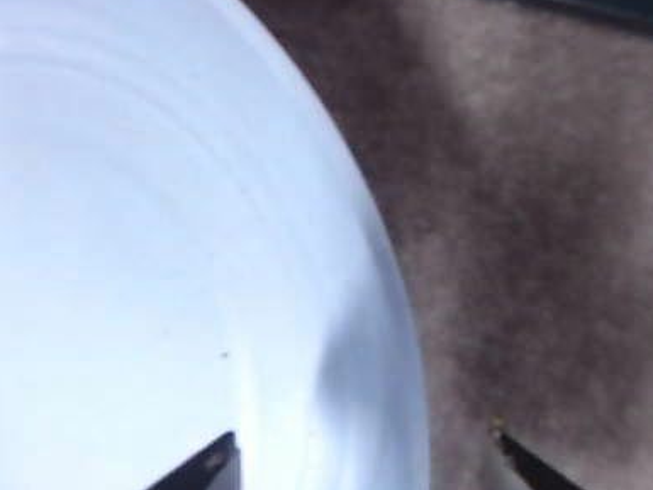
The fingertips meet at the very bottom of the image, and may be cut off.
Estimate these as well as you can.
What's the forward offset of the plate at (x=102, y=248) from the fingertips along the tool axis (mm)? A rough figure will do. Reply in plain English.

Close to 45 mm.

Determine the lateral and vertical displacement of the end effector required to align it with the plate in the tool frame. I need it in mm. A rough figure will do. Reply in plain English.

Needs 53 mm to the left and 27 mm up to point at the plate.

